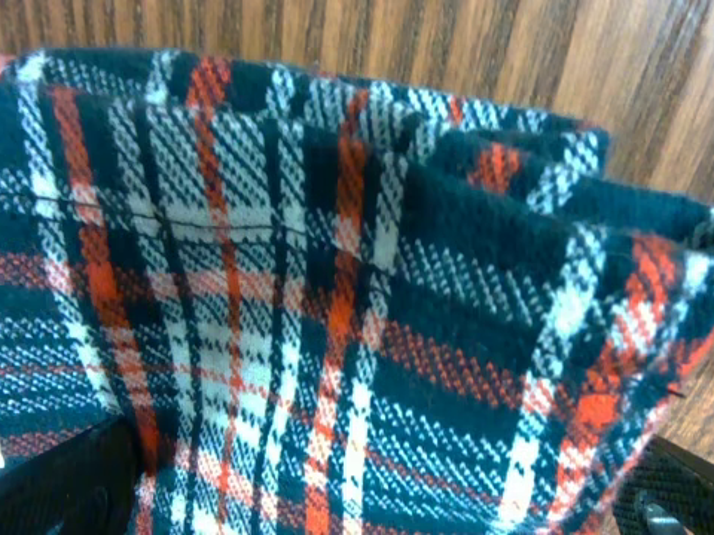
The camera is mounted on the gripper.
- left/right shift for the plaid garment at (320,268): left by 8 mm
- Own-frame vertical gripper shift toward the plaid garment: up
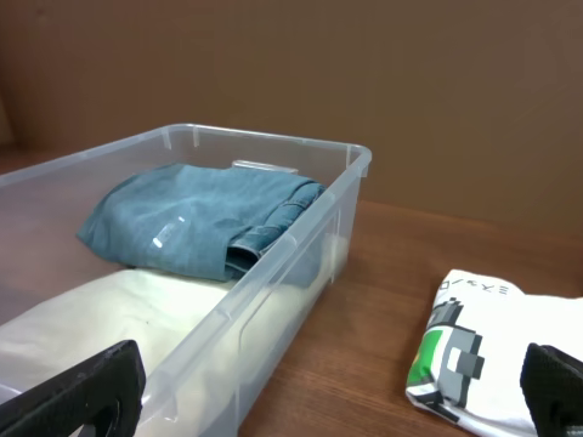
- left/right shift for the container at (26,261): left by 291 mm
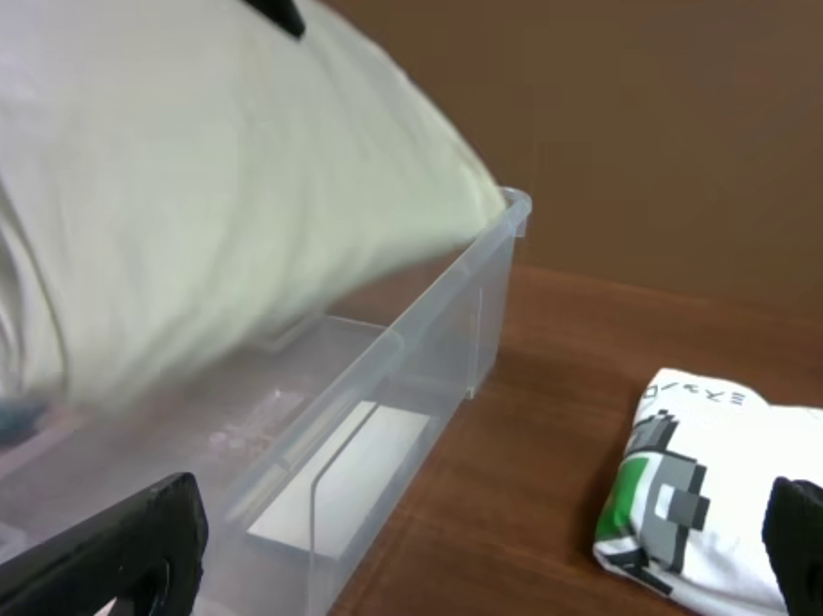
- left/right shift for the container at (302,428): left by 64 mm
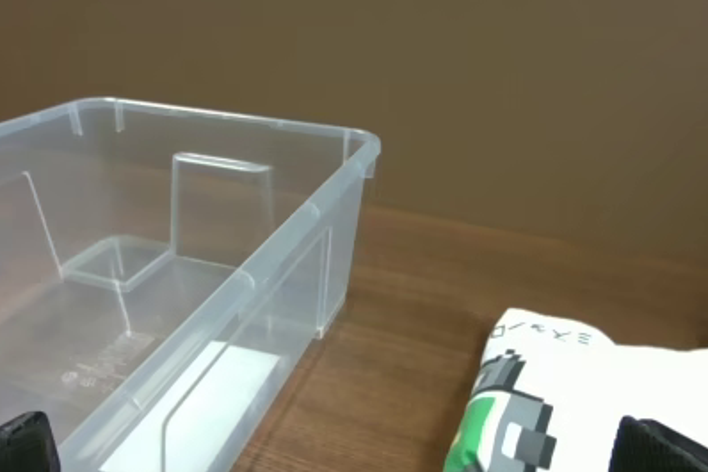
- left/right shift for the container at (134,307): left by 169 mm
